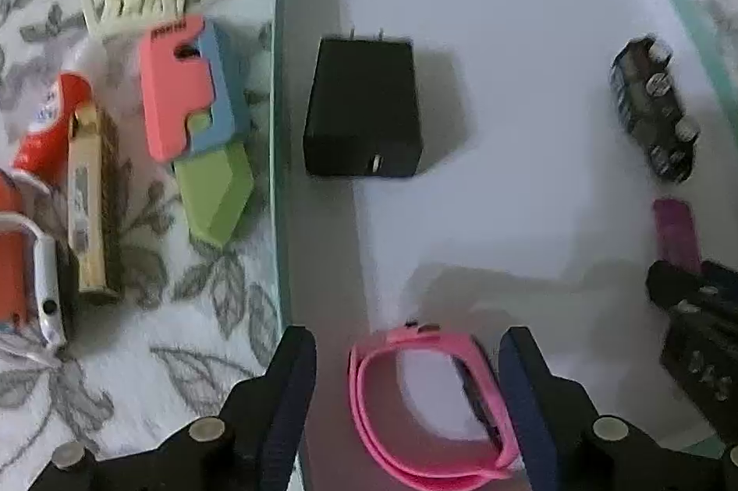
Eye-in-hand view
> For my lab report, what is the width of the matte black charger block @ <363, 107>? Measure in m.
0.040
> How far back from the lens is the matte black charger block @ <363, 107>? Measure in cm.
16.9
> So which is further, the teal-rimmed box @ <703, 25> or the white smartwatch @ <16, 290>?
teal-rimmed box
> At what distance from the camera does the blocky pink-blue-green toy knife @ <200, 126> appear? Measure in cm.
17.2
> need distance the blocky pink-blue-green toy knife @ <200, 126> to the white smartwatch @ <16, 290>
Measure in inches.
4.1
